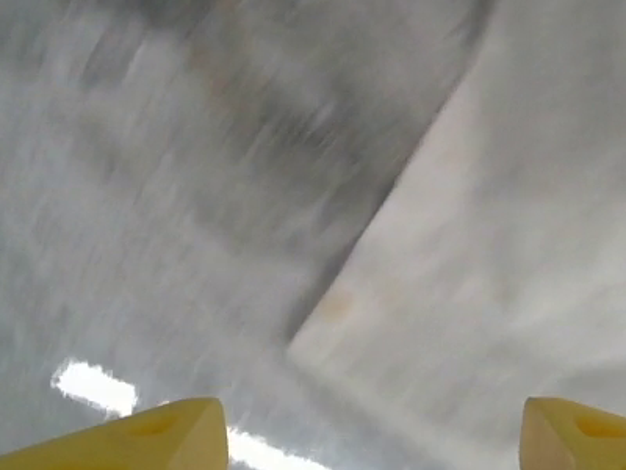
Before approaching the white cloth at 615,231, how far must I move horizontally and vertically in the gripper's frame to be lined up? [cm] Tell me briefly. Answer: Shift 8.0 cm to the right and 2.3 cm down.
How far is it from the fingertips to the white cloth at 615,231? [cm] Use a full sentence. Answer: The white cloth at 615,231 lies roughly 13.7 cm from the fingertips.
